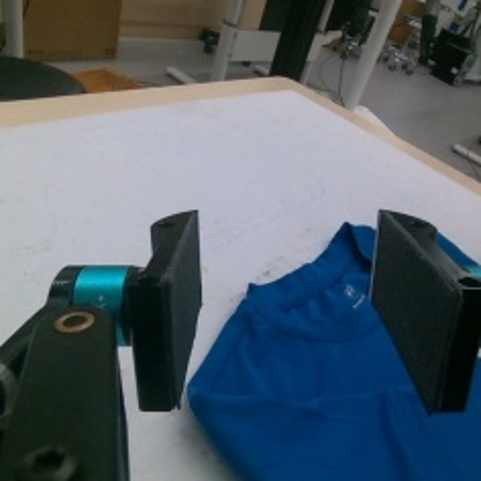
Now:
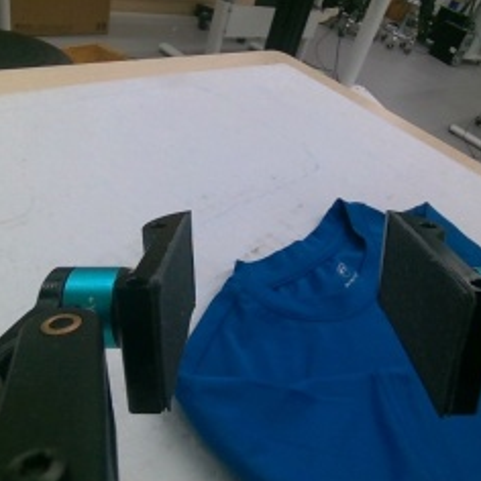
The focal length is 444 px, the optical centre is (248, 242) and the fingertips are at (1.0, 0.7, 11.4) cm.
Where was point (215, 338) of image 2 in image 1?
[230, 359]
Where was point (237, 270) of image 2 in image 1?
[250, 292]
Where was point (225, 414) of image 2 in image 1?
[241, 431]
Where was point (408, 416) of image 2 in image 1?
[416, 433]
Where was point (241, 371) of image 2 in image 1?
[256, 390]
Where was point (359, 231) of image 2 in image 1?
[366, 253]
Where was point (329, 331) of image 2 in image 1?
[339, 351]
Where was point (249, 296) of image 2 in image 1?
[262, 318]
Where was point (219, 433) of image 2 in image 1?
[236, 449]
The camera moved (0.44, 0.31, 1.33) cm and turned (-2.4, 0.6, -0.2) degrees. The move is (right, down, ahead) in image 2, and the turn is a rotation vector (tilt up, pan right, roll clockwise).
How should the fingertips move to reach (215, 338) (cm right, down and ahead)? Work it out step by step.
Match in image 1: (230, 359)
Lens distortion: small
Without the rotation = (230, 359) rotated by (2.4, -0.6, 0.2) degrees = (225, 339)
Disparity in x = 225 - 215 = 10 px
Pixels from centre = 225 - 248 = -23 px
Depth = (focal length * move right - pixels from centre * move ahead) / disparity = (444 * 0.44 - (-23) * 1.33) / 10 = (195.36 - (-30.59)) / 10 = 225.95 / 10 = 22.6 cm
Right of the camera = (x - centre x) * depth / focal length = (215 - 248) * 22.6 / 444 = -1.7 cm
Down from the camera = (y - centre y) * depth / focal length = (338 - 242) * 22.6 / 444 = 4.9 cm
Offset = (right, down, depth) - fingertips = (-1.7, 4.9, 22.6) - (1.0, 0.7, 11.4) = (-2.7, 4.2, 11.2) cm
Would the fingertips close on that exact spot? no
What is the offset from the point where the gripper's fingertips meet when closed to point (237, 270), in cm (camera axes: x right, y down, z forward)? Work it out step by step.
Match in image 1: (250, 292)
Lens distortion: small
Without the rotation = (250, 292) rotated by (2.4, -0.6, 0.2) degrees = (245, 273)
Disparity in x = 245 - 237 = 8 px, too small to triangulate
Estimated depth ≈ 26.3 cm
Right of the camera = (x - centre x) * depth / focal length = (237 - 248) * 26.3 / 444 = -0.7 cm
Down from the camera = (y - centre y) * depth / focal length = (270 - 242) * 26.3 / 444 = 1.7 cm
Offset = (right, down, depth) - fingertips = (-0.7, 1.7, 26.3) - (1.0, 0.7, 11.4) = (-1.7, 1.0, 14.9) cm
Would the fingertips close on that exact spot? no
